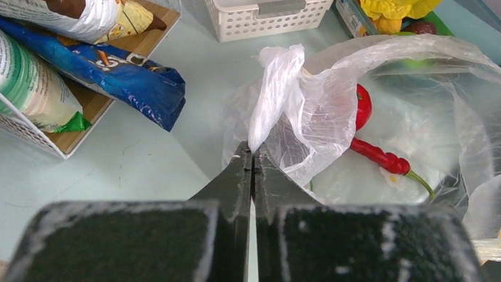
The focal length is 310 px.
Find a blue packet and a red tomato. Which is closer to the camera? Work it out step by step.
Blue packet: at (115, 72), depth: about 35.2 cm
Red tomato: at (364, 102), depth: about 43.3 cm
Depths: 35.2 < 43.3
Closer: blue packet
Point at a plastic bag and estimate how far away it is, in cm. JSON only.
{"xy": [469, 127], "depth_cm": 35.9}
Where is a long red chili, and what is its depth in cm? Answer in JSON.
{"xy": [393, 163], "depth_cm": 43.0}
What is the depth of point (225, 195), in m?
0.084
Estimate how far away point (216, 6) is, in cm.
45.6
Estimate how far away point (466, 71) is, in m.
0.339
